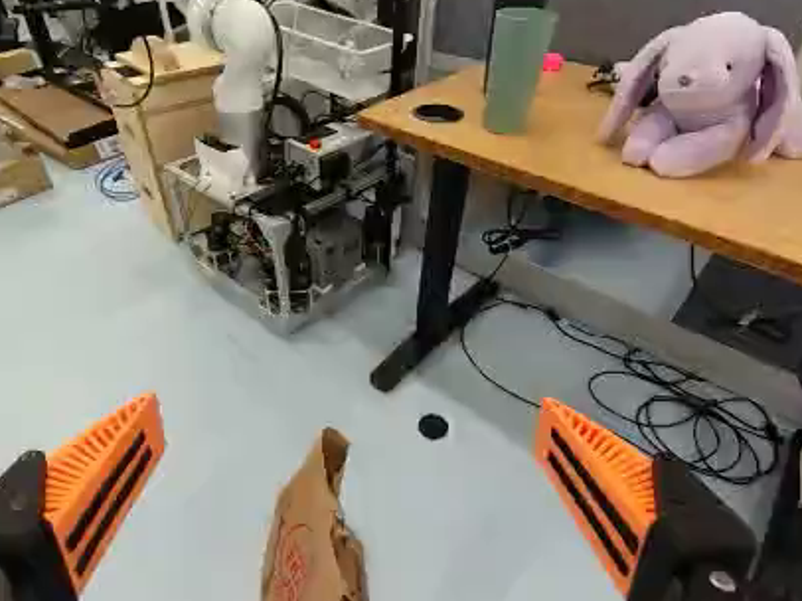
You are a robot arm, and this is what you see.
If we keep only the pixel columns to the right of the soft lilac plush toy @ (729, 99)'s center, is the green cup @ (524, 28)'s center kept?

no

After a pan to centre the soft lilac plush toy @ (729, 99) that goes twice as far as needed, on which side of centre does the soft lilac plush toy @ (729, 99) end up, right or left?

left

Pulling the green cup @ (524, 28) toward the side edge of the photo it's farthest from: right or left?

left

